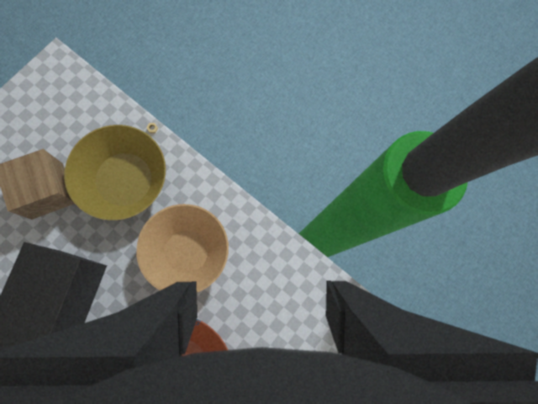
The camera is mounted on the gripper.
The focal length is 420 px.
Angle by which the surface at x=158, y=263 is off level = 55 degrees
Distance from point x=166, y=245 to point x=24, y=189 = 13cm
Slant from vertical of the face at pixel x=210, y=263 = 35 degrees
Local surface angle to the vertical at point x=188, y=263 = 90 degrees
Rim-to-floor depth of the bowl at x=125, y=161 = 3cm
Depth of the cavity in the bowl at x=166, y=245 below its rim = 3cm
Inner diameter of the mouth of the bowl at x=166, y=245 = 8cm
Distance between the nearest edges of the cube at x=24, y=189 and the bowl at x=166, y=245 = 8cm
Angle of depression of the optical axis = 77 degrees
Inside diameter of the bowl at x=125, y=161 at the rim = 9cm
